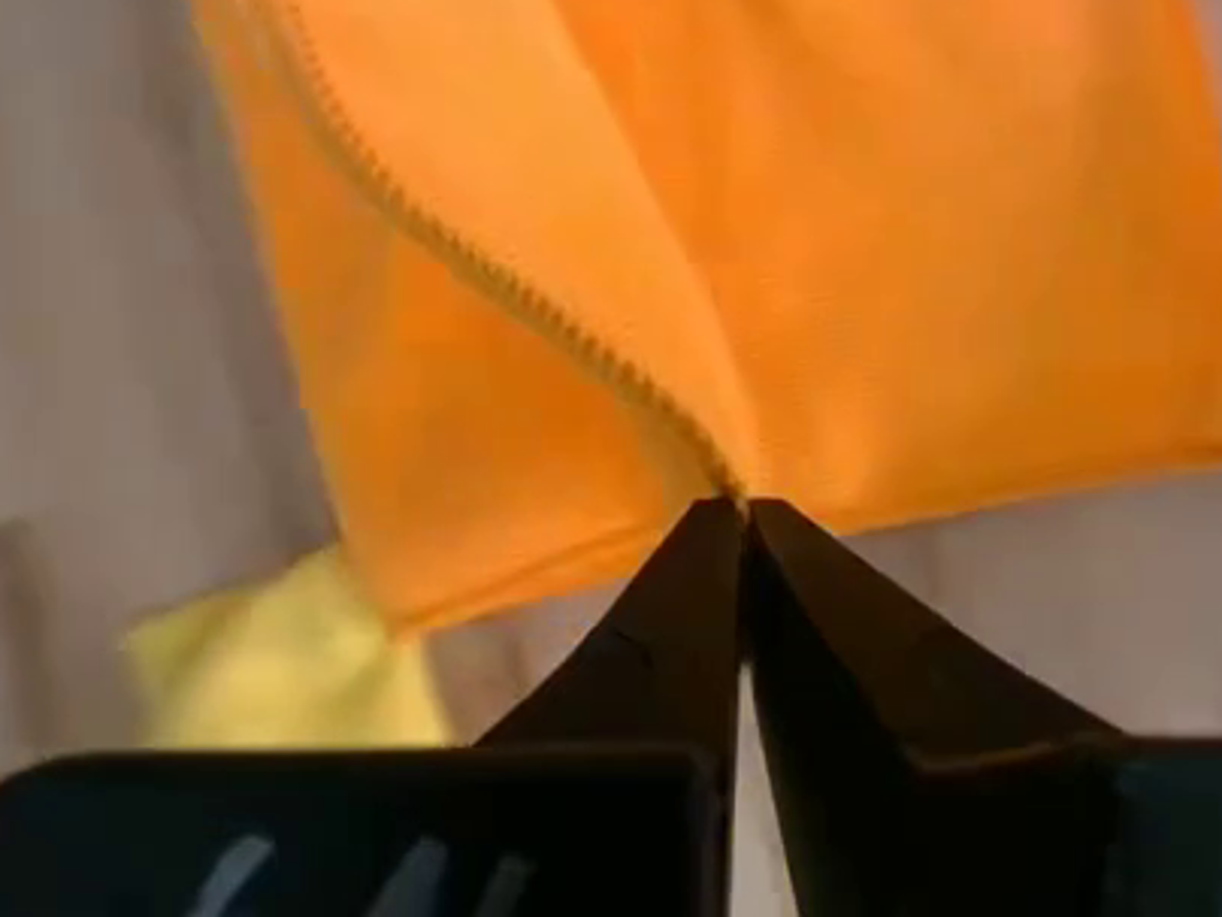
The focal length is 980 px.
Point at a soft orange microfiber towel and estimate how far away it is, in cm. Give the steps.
Pixel: (721, 113)
Endpoints: (260, 231), (1196, 36)
Apparent size = sqrt((1196 - 260)^2 + (231 - 36)^2) = 956 px
True size: about 21.1 cm
Depth = focal length * true size / apparent size = 980 * 21.1 / 956 = 21.6 cm
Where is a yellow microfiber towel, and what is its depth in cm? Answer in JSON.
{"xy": [270, 664], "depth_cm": 23.0}
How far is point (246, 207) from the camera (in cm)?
23.4
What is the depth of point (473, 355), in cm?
22.1
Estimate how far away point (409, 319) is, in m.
0.223
